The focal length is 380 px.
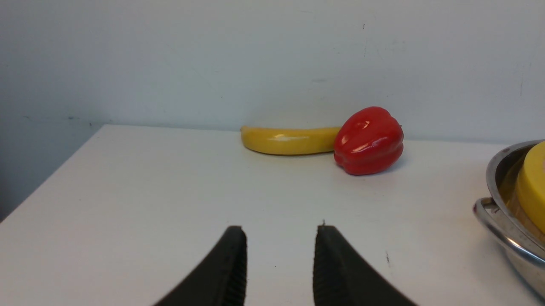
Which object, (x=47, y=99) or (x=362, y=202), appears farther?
(x=47, y=99)

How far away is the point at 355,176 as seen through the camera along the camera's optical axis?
1.634 ft

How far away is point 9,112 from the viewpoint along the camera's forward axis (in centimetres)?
62.8

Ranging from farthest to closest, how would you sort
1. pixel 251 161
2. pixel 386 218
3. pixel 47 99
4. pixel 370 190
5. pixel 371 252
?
1. pixel 47 99
2. pixel 251 161
3. pixel 370 190
4. pixel 386 218
5. pixel 371 252

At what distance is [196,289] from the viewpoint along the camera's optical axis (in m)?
0.079

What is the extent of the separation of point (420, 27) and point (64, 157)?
0.601 meters

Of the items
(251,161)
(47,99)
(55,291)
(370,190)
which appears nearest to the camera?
(55,291)

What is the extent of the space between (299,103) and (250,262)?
0.294 m

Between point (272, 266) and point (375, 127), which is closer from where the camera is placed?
point (272, 266)

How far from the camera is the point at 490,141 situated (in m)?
0.592

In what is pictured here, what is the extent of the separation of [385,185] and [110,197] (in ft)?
1.086

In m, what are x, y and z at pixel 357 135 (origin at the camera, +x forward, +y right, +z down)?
(0.487, 0.105, -0.028)

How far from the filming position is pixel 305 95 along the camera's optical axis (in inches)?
22.69

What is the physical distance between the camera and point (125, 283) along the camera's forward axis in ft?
1.101

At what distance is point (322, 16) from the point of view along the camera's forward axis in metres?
0.518

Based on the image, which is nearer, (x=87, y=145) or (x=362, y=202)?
(x=362, y=202)

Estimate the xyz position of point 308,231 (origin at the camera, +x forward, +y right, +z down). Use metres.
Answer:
(0.400, 0.035, 0.077)

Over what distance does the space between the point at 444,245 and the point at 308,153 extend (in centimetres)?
21.6

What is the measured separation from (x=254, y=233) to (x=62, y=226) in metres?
0.198

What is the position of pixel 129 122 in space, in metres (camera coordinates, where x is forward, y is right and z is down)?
(0.622, -0.233, -0.058)

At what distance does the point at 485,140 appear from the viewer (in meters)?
0.591

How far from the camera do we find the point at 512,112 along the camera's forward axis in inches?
22.30

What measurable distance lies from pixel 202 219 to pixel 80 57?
1.114 feet
